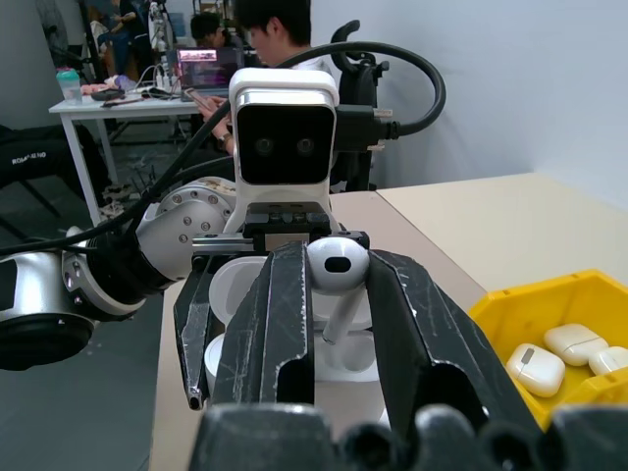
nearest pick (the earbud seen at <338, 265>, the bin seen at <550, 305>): The earbud.
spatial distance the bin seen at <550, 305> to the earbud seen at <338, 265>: 14.4 inches.
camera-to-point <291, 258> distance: 3.2 inches.
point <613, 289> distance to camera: 15.4 inches.
